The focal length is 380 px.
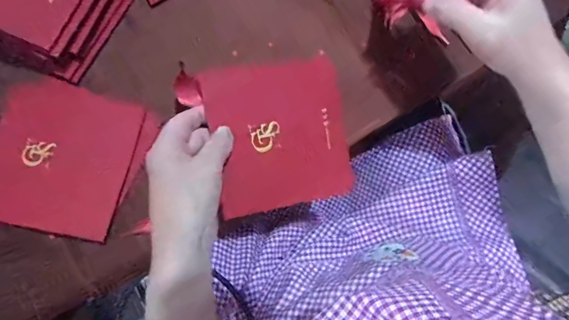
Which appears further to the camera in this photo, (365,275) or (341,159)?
(341,159)

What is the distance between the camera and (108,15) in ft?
1.374

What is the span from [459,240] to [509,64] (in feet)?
0.672

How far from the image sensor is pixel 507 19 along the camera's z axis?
0.935 feet

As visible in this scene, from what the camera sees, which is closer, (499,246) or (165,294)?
(165,294)

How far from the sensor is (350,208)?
44.1 cm

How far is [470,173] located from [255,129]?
250 millimetres

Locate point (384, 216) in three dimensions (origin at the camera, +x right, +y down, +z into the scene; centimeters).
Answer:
(11.6, 6.6, 44.2)

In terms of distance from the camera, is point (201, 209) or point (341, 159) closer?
point (201, 209)

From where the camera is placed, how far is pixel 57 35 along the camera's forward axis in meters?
0.380

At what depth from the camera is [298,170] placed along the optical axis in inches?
14.84

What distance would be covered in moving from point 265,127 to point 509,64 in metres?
0.214

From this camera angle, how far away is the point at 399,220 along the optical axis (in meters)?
0.439

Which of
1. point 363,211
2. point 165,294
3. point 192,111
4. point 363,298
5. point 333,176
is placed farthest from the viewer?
point 363,211

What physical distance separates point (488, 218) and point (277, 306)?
0.852 feet

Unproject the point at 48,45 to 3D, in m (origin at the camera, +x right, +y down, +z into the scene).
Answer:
(-0.232, -0.112, 0.371)

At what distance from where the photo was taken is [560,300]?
0.740 ft

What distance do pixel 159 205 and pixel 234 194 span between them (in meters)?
0.078

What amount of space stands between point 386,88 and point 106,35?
0.317m

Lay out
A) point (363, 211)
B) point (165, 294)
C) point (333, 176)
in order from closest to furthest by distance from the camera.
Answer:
point (165, 294), point (333, 176), point (363, 211)

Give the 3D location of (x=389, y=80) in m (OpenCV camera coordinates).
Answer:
(0.117, -0.089, 0.418)

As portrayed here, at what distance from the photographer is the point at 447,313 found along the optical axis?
20.3 centimetres

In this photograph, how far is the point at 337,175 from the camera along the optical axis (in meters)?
0.391
